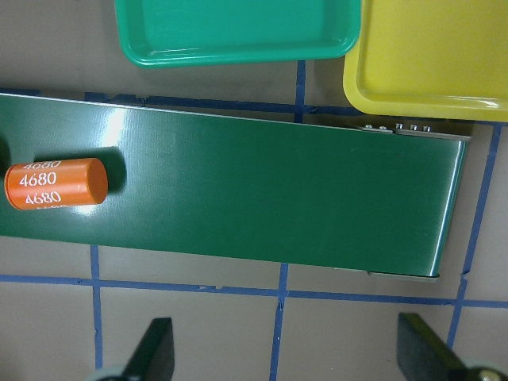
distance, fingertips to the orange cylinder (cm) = 28.2
